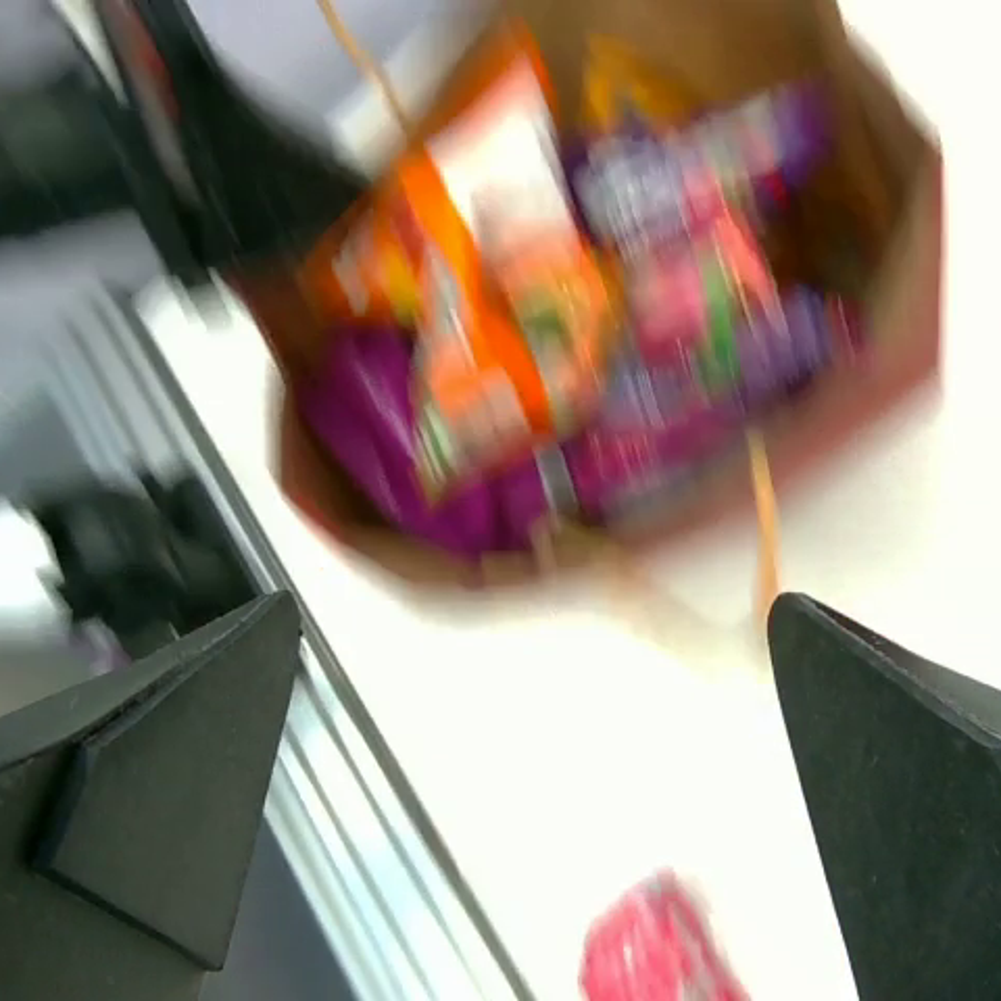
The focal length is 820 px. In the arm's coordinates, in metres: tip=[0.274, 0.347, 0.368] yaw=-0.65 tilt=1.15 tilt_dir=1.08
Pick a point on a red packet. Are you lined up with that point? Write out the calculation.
Red packet: pixel (651, 949)
Spot straight below the gripper: (733, 684)
Error right in the image: about -0.049 m
Error up in the image: about -0.142 m
Image right, in the arm's axes = (cos(yaw), sin(yaw)) = (cos(-0.65), sin(-0.65)) = (0.796, -0.605)
Image up, in the arm's axes = (-sin(yaw), cos(yaw)) = (0.605, 0.796)
Move = error right * image right + error up * image up = -0.049 * (0.796, -0.605) + (-0.142) * (0.605, 0.796) = (-0.125, -0.083) m
Target = tip + move = (0.274, 0.347) + (-0.125, -0.083) = (0.149, 0.264) m
Length of the move = sqrt((-0.125)^2 + (-0.083)^2) = 0.150 m
Lined up (within 0.02 m)? 0.150 >= 0.02, so no
